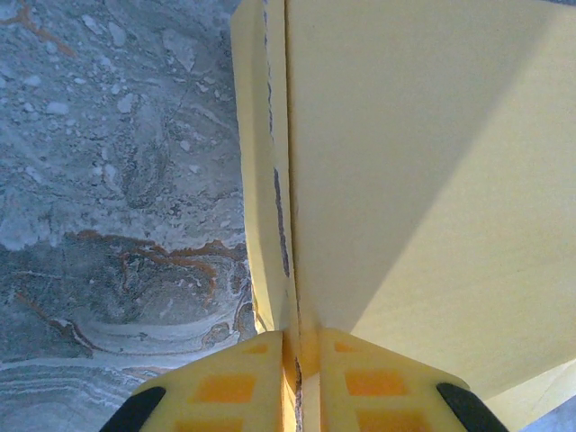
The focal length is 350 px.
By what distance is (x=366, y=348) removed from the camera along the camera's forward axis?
0.077 metres

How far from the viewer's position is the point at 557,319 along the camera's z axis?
0.164m

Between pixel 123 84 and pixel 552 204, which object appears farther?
pixel 552 204

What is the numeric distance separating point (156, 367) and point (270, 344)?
49 mm

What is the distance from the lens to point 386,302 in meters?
0.118

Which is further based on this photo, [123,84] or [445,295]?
[445,295]

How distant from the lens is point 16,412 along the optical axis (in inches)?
3.71

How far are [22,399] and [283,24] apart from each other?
122mm

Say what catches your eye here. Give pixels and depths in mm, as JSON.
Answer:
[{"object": "box", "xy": [423, 180], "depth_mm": 119}]

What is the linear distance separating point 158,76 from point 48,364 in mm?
84

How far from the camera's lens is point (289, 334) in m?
0.089

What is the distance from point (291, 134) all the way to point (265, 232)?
30mm

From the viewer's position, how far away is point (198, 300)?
0.110 metres

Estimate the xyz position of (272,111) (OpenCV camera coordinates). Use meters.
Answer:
(-0.006, -0.029, 0.098)

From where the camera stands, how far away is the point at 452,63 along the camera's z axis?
0.116 m

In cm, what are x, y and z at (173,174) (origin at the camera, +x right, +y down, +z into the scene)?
(-3.4, -1.2, 10.1)

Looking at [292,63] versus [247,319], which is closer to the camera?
[292,63]

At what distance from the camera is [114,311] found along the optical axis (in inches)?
3.95
